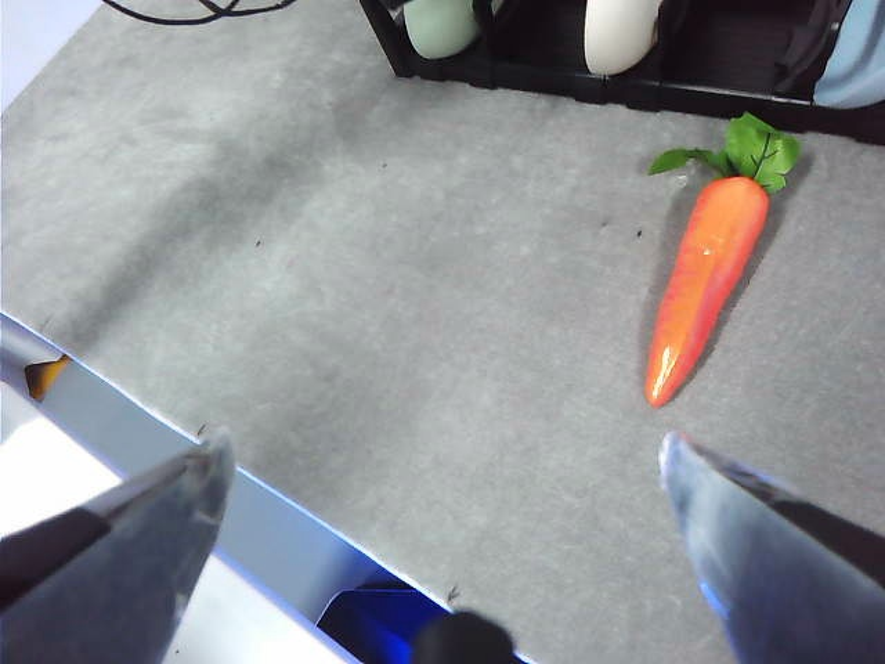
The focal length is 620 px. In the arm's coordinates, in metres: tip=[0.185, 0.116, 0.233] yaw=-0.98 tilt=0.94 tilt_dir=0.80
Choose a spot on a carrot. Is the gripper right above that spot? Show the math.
Carrot: at (726, 222)
Going straight down, the gripper lands at: (569, 601)
Offset right in the image: about 0.110 m
Offset up in the image: about 0.187 m
Image right, in the arm's axes = (cos(yaw), sin(yaw)) = (cos(-0.98), sin(-0.98)) = (0.557, -0.830)
Image up, in the arm's axes = (-sin(yaw), cos(yaw)) = (0.830, 0.557)
Move = offset right * image right + offset up * image up = 0.110 * (0.557, -0.830) + 0.187 * (0.830, 0.557) = (0.216, 0.013) m
Target = tip + move = (0.185, 0.116) + (0.216, 0.013) = (0.401, 0.129) m
Length of the move = sqrt(0.216^2 + 0.013^2) = 0.216 m
Lined up (within 0.02 m)? 0.216 >= 0.02, so no
